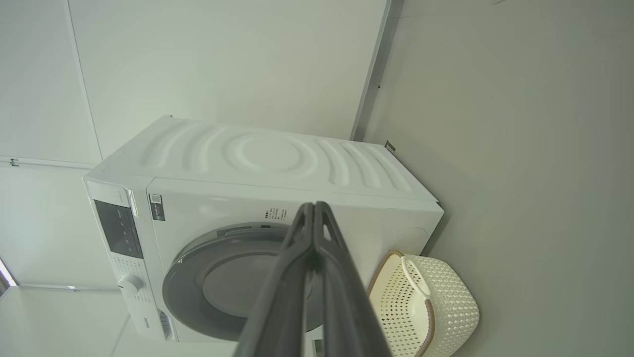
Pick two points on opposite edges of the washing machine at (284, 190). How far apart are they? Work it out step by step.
Physical span: about 85.1 cm
Endpoints: (113, 268), (383, 146)
Span in pixels = sqrt((383 - 113)^2 + (268 - 146)^2) = 296 px
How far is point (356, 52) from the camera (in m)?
1.01
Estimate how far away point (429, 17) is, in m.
0.84
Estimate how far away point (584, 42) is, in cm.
37.6
